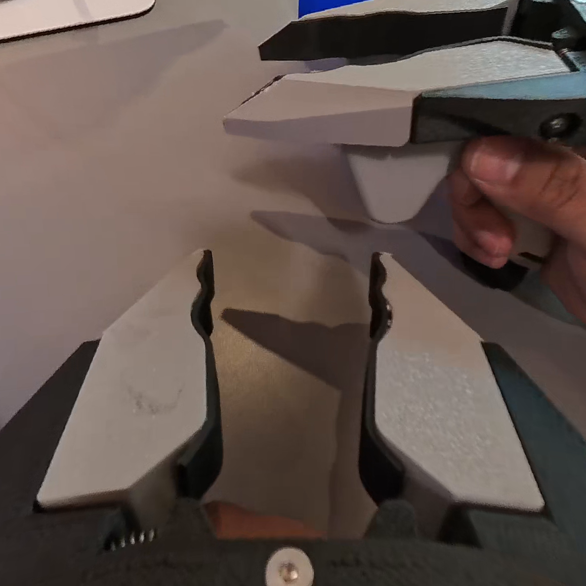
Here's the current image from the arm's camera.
I need to know: is pixel column 260, row 263 nearer the camera than pixel column 430, row 314 is? Format: JSON
Answer:
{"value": false}
what is distance of pixel column 92, row 430 to the camera
(in centimeters) Format: JSON
Answer:
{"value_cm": 7.2}
Work out how far pixel column 550, row 189 is from the camera's viewpoint. (in centimeters) Format: JSON
Answer:
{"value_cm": 12.7}
Depth of pixel column 277, row 104 from the viewer in centimeters? Format: JSON
Answer:
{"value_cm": 13.1}
pixel column 524, row 512 or pixel column 315, row 297 nearer to camera
Format: JSON
Answer:
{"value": "pixel column 524, row 512"}
